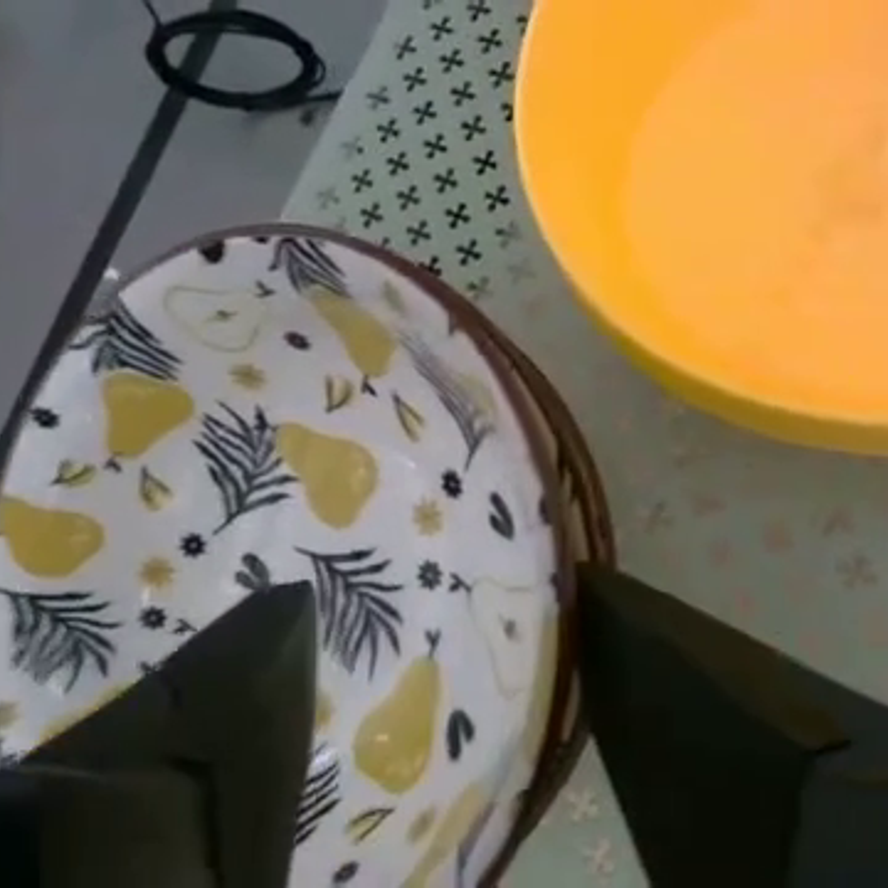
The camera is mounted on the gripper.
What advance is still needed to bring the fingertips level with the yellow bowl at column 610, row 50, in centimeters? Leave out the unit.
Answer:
7.3
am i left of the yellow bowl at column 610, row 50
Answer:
yes
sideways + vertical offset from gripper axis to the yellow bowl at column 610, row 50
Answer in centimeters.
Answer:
3.7 right, 7.6 up
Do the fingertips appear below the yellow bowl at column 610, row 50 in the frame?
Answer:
yes
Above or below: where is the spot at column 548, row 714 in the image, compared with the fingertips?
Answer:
below
